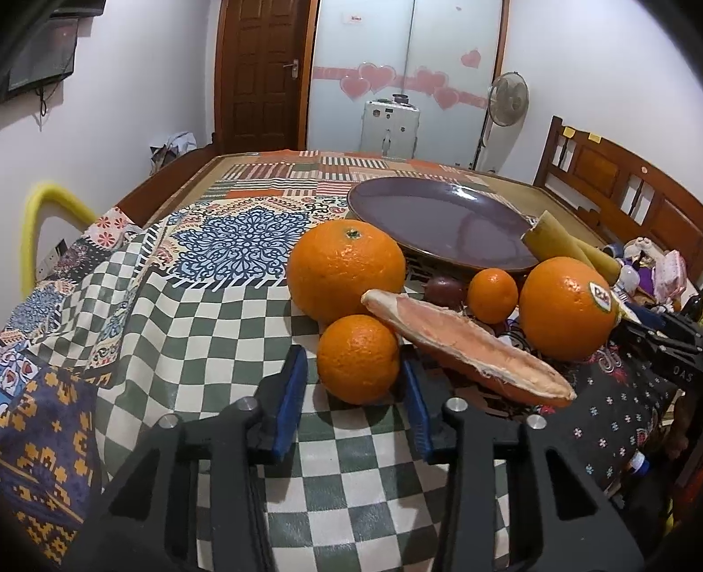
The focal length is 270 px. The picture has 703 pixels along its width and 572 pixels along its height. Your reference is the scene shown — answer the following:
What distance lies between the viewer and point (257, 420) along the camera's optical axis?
6.9cm

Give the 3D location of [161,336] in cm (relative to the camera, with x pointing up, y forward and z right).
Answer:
(-2.8, 12.3, -10.5)

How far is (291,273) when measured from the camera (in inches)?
5.21

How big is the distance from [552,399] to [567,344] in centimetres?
5.3

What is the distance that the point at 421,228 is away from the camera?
236 millimetres

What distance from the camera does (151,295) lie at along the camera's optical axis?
134 millimetres

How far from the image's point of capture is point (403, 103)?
151.5 centimetres

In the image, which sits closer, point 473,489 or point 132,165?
point 473,489

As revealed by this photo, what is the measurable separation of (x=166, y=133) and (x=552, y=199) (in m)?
2.61

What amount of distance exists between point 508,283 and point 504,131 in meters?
2.13

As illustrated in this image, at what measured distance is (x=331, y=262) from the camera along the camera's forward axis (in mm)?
123

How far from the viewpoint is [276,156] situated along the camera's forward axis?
3.583 feet

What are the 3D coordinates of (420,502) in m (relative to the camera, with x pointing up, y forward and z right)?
(-0.083, 0.078, 0.026)

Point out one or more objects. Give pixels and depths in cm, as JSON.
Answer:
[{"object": "small orange", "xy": [358, 359], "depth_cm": 9.8}, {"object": "small dark fruit", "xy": [444, 290], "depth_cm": 16.4}, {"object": "dark purple plate", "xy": [442, 219], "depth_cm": 25.9}, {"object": "tiny mandarin", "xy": [492, 296], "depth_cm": 14.4}, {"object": "pomelo wedge", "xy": [469, 348], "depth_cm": 10.2}]

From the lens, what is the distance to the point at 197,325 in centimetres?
13.9

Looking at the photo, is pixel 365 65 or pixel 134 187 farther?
pixel 365 65

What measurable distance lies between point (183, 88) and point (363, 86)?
57.23 inches

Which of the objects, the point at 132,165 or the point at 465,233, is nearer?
the point at 465,233
